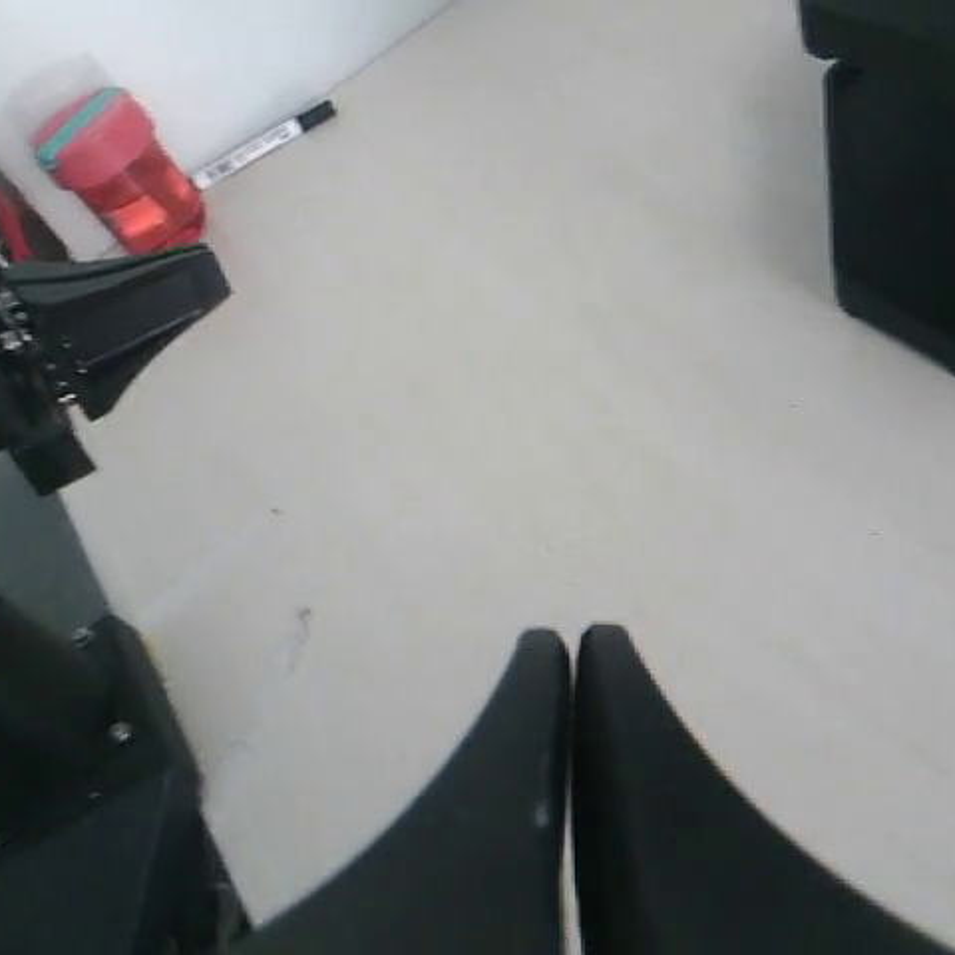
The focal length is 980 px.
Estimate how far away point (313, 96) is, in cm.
90.5
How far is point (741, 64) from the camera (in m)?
0.723
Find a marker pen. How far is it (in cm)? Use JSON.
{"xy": [283, 134], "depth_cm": 88.6}
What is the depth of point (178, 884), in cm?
43.5
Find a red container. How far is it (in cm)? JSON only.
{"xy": [100, 150], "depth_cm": 72.8}
